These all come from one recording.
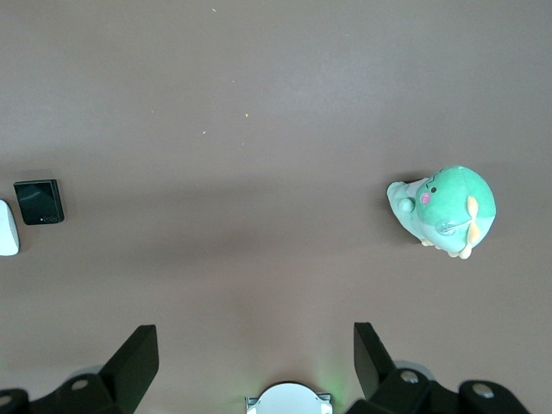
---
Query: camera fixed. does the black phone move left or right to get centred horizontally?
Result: right
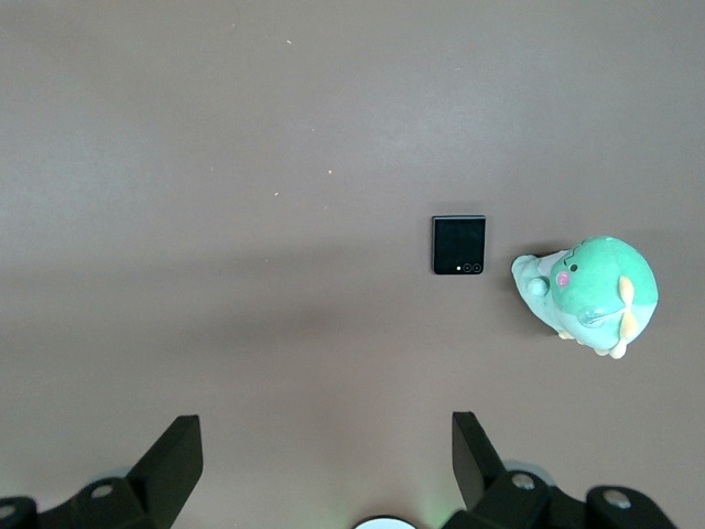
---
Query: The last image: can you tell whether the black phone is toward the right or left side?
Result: right
